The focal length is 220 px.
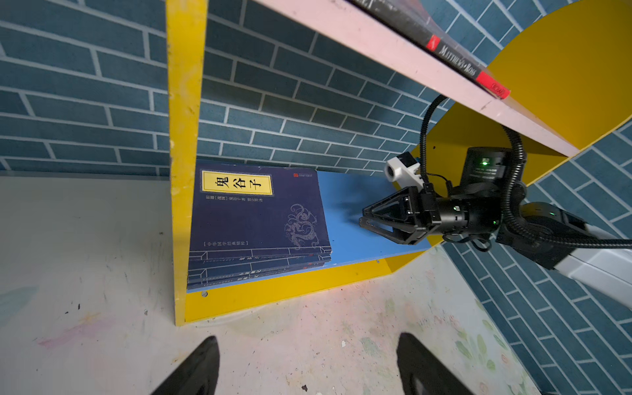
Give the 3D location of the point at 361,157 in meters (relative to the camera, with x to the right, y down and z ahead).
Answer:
(0.165, -0.157, 0.691)

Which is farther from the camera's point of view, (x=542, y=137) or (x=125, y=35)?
(x=125, y=35)

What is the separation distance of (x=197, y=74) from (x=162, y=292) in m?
0.374

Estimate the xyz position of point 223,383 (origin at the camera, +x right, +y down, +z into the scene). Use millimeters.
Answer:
(-126, 239, 328)

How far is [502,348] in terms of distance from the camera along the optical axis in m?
0.630

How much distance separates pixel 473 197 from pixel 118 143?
1.974 feet

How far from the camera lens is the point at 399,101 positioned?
56.3 centimetres

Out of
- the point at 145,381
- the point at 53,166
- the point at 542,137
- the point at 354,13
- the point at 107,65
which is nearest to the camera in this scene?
the point at 354,13

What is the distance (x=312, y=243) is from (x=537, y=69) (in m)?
0.408

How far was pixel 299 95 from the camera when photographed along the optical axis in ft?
1.509

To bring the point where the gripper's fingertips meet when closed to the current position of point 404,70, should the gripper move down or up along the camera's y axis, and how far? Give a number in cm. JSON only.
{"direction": "up", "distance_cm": 12.2}

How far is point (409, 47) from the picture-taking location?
111mm

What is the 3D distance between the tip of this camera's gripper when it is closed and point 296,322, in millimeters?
361

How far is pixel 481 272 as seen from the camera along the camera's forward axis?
744 mm

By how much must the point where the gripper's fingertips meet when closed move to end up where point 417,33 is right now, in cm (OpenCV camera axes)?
(5.3, -13.3, 1.4)

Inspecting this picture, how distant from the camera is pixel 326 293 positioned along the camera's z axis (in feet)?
1.587

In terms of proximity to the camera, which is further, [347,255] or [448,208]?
[347,255]

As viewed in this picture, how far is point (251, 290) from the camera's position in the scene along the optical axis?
40.9 centimetres

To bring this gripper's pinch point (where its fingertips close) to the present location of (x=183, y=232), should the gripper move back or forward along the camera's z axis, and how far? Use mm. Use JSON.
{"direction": "forward", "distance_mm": 73}

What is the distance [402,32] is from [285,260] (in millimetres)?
239

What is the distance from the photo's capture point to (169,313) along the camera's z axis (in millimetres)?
349

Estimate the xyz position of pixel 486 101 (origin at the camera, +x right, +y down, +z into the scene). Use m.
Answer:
(0.129, -0.076, 0.162)

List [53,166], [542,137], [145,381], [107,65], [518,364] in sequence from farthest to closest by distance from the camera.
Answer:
[518,364] → [53,166] → [107,65] → [145,381] → [542,137]

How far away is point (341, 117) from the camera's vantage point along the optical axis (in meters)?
0.540

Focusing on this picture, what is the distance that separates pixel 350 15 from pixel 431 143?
0.485 metres

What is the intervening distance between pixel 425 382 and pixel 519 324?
34.74 inches
